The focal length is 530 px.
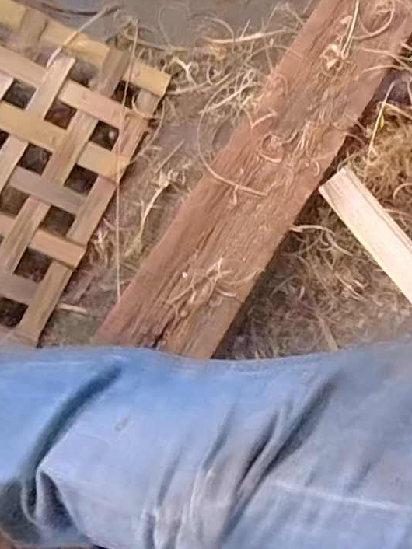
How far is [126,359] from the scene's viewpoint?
49.4 cm

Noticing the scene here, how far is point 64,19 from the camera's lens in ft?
2.178

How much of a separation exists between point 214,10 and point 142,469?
1.689 ft

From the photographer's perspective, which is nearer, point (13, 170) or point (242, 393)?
point (242, 393)

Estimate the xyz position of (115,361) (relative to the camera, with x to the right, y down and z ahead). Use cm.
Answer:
(-7.3, 7.1, 49.4)

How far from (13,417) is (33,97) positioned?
342mm

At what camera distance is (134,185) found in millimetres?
628

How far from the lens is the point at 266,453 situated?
1.252 feet

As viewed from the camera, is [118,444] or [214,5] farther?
[214,5]

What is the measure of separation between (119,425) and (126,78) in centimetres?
39.0

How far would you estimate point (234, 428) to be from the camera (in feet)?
1.316

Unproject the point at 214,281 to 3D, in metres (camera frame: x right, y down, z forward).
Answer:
(0.012, 0.004, 0.550)

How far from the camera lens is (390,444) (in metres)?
0.366

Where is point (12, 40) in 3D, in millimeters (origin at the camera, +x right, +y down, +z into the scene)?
(-215, -269, 617)

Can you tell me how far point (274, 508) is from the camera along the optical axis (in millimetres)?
370

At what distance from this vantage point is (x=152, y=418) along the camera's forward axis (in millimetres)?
436

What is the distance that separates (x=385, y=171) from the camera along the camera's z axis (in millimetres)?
546

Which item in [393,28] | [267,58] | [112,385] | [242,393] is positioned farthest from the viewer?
[267,58]

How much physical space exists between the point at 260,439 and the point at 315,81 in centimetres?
38.0

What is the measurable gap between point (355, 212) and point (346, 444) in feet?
0.565

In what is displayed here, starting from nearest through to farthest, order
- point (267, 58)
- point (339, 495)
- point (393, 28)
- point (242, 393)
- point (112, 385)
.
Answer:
point (339, 495) < point (242, 393) < point (112, 385) < point (393, 28) < point (267, 58)

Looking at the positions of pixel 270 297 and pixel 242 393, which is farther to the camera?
pixel 270 297

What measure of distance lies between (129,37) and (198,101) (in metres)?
0.119
